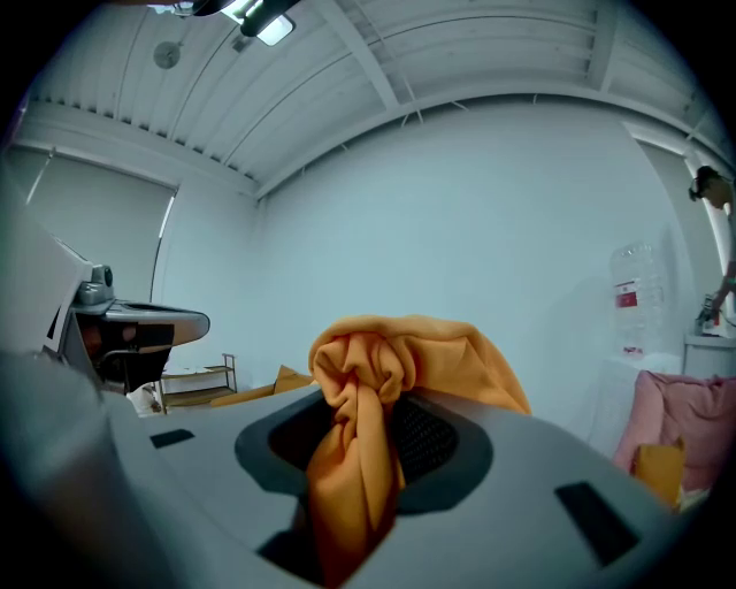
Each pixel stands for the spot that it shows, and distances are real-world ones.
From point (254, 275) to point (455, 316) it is 1.90 m.
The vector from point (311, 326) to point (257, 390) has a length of 0.74 m.
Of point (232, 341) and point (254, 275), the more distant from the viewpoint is point (254, 275).
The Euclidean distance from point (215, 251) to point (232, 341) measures 0.90 m.
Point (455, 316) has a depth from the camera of 0.79 m.
